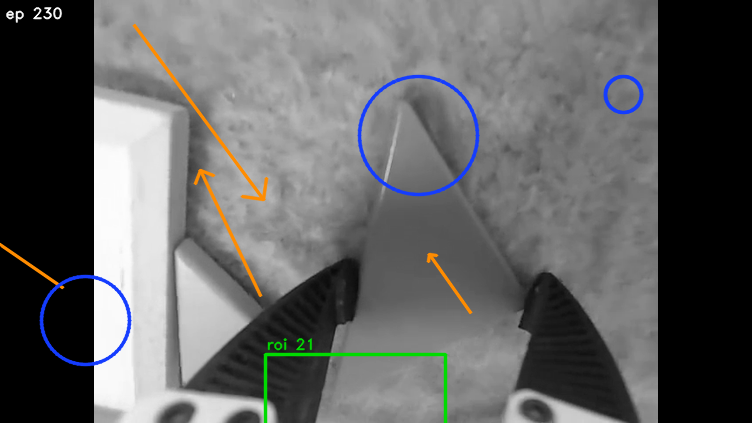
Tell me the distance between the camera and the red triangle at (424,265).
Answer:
10.8 cm
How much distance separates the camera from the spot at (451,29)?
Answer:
9.2 cm
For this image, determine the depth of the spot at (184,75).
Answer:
9.8 cm
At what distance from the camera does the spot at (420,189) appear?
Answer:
9.9 cm
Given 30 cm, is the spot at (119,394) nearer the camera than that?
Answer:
yes
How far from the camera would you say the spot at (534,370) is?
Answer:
8.4 cm
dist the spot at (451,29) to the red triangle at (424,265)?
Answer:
5.9 cm
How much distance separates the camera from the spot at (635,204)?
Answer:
10.8 cm
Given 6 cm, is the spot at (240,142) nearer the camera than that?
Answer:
no
